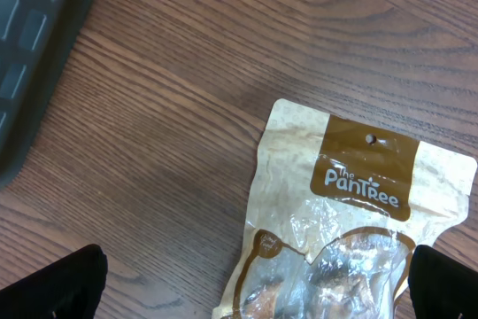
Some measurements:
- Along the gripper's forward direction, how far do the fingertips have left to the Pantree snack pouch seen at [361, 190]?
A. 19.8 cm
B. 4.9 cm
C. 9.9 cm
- C. 9.9 cm
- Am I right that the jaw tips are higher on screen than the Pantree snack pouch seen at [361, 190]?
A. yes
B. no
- B. no
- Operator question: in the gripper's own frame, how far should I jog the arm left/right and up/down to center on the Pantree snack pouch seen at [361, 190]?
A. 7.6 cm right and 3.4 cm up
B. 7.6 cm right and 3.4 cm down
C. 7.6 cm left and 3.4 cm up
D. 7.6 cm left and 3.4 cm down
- B. 7.6 cm right and 3.4 cm down
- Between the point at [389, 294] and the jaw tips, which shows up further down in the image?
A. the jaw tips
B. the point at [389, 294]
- B. the point at [389, 294]
